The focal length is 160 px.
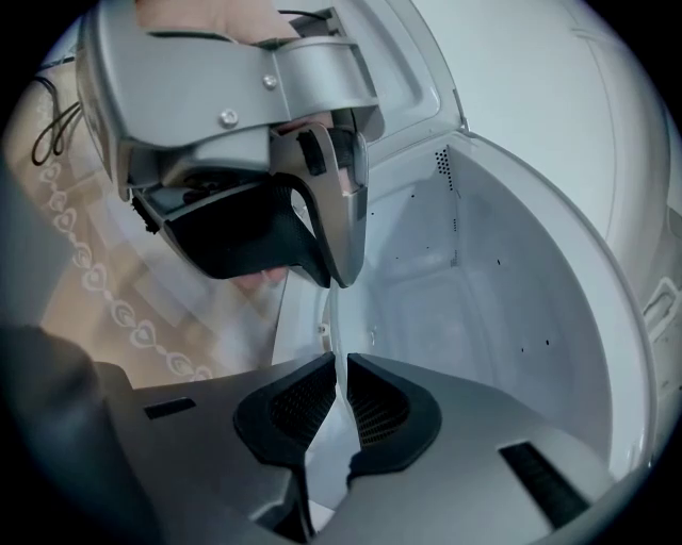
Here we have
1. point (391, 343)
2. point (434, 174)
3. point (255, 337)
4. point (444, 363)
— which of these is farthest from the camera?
point (391, 343)

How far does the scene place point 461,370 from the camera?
0.714ft

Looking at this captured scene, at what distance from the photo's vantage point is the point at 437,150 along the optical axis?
13.4 cm

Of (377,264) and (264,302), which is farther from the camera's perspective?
(377,264)

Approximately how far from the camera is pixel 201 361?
0.09 m

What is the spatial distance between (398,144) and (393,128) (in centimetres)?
1.8

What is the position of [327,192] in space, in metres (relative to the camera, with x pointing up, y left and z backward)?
(0.052, 0.009, -0.095)

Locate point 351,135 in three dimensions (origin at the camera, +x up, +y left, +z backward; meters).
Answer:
(0.097, -0.007, -0.093)

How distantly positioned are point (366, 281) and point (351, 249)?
182 millimetres

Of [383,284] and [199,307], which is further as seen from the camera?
[383,284]

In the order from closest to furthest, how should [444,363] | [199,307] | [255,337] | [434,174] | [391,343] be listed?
[199,307]
[255,337]
[434,174]
[444,363]
[391,343]

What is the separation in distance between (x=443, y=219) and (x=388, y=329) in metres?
0.24

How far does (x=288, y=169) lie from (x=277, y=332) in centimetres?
12.3

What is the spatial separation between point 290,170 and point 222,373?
0.15m

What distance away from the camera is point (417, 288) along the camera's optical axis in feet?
1.15

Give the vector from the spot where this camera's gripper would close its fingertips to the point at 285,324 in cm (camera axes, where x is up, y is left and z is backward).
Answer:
(1.1, 4.0, -2.0)

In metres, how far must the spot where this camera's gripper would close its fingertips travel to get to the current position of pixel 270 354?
0.07

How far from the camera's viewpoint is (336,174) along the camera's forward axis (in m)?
0.09

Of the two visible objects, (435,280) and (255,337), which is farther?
(435,280)

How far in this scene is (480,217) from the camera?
142 mm

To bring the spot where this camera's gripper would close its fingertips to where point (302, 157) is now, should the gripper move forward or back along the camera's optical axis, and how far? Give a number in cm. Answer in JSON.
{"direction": "back", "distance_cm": 2.2}

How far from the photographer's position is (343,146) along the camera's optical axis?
92 mm

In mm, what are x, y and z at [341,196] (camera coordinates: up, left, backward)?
(49, 0, -96)

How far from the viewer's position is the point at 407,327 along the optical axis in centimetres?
32.3

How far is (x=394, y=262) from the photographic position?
33.5cm

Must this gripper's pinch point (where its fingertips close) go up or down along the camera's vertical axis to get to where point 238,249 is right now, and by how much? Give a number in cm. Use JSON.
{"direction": "up", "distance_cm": 6.9}

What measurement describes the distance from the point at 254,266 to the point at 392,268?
30.0cm
